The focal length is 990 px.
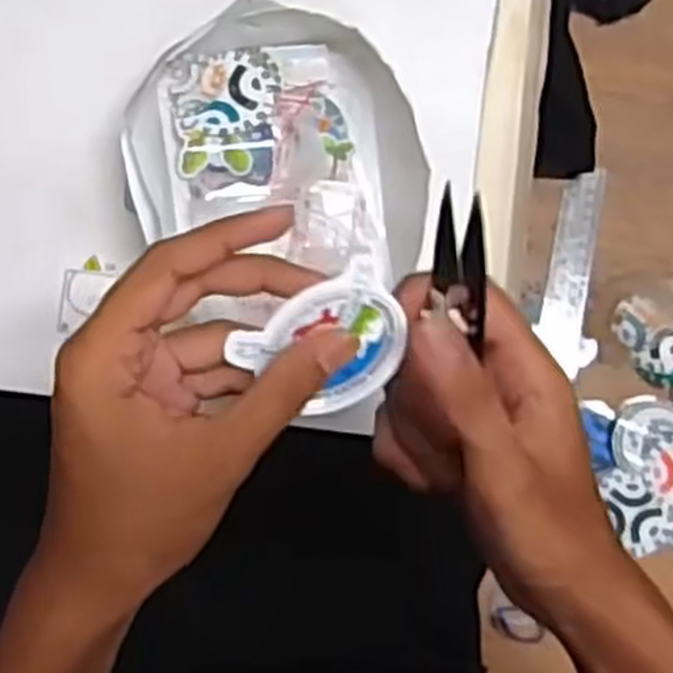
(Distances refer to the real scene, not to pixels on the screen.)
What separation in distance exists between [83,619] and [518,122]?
0.376m

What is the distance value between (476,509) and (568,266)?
406mm

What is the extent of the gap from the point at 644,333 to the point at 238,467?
0.447 meters

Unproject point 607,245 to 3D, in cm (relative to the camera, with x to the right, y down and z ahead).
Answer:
(19.6, -6.9, 75.3)

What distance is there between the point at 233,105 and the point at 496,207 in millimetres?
159

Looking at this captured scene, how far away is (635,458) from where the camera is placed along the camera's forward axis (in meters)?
0.729

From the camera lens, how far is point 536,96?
0.589 metres

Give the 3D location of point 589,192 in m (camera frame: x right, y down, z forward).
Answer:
(0.181, -0.106, 0.741)

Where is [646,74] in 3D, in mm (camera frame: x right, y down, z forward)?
(224, -194, 749)

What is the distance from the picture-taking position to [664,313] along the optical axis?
2.393ft

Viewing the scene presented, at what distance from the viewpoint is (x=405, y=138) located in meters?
0.532

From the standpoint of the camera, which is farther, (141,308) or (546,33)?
(546,33)

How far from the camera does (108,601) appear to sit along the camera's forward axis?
34.6 centimetres

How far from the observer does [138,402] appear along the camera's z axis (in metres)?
0.342

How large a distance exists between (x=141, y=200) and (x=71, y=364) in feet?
0.628

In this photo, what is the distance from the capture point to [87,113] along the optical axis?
570 millimetres

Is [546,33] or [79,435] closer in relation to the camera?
[79,435]

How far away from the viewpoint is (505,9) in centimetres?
57.3

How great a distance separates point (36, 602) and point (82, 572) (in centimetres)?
2.1

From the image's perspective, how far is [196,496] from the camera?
353 millimetres
